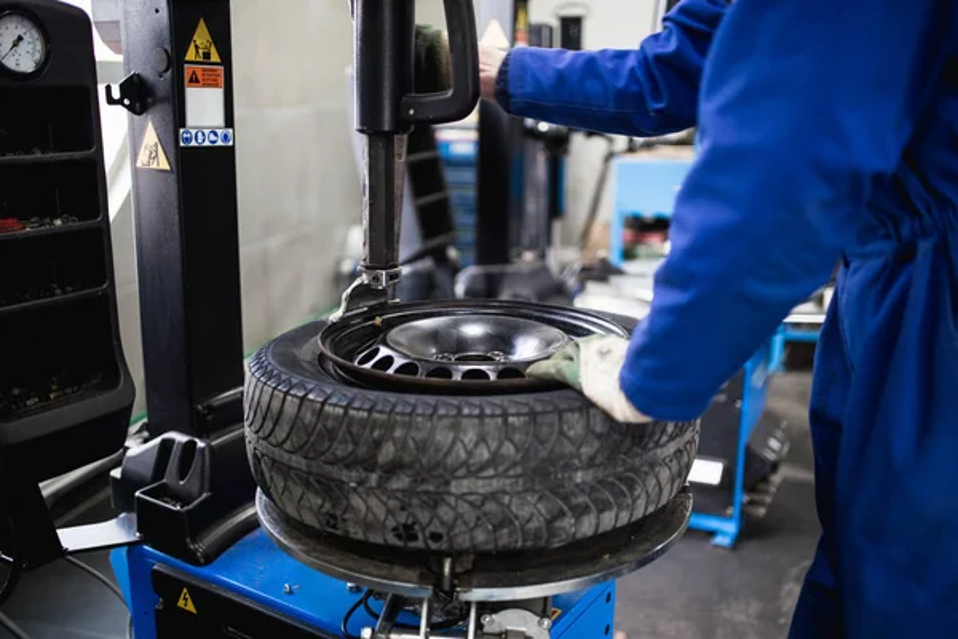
Estimate the real-world distance between the metal rod at column 382, row 198 and the black tire at column 451, row 460. I need it in m. Reply in plain English.

The black tire at column 451, row 460 lies at a distance from the metal rod at column 382, row 198 of about 0.55 m.

Okay, the white work glove at column 593, row 374 versus the blue metal frame at column 746, row 427: which one's closer to the camera? Reply in plain English.

Between the blue metal frame at column 746, row 427 and the white work glove at column 593, row 374, the nearer to the camera turns out to be the white work glove.

Next, the distance between the blue metal frame at column 746, row 427 and the white work glove at column 593, row 374. I need it in m. Reply in plain English.

Going straight from the blue metal frame at column 746, row 427 to the white work glove at column 593, row 374 covers 2.04 m.

Give the depth of the black tire at column 451, row 460 relative to the camera. I need it in m. Reply in plain English.

From the viewpoint of this photo, the black tire at column 451, row 460 is 1.76 m away.

